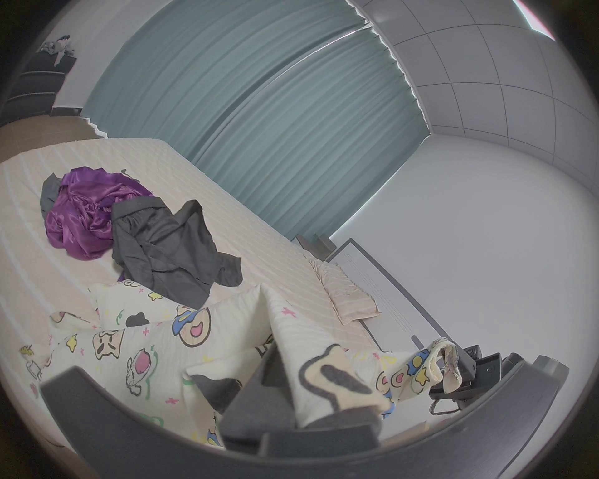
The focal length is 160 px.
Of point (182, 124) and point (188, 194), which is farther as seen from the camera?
point (182, 124)

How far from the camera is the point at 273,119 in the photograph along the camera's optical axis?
1241 millimetres

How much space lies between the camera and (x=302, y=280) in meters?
0.999

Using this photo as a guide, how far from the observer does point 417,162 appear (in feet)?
5.427

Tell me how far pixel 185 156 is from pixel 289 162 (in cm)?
98.2

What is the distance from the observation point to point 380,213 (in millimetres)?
1701

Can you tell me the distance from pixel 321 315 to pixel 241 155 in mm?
1431

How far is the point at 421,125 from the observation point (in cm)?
159.6

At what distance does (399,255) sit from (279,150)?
1.454 meters

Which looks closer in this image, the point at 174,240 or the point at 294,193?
the point at 174,240

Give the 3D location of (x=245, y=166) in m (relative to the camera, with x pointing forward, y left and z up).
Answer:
(1.388, 0.495, 0.678)

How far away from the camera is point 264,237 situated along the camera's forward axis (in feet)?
3.502

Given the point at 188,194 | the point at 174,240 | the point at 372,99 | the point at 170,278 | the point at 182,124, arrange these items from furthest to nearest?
the point at 372,99 → the point at 182,124 → the point at 188,194 → the point at 174,240 → the point at 170,278

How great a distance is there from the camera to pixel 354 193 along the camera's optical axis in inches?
73.59

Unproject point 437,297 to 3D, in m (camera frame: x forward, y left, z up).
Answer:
(0.870, -0.974, -0.401)

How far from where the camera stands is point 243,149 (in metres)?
1.303

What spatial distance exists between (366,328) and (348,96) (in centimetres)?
216.7

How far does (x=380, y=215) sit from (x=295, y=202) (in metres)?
0.964

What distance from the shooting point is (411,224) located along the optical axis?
4.384 feet

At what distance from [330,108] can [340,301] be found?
1.736m

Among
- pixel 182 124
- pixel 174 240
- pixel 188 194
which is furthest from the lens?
pixel 182 124

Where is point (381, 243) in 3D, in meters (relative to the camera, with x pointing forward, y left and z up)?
(1.476, -0.819, -0.037)

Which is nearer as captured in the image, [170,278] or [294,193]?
[170,278]
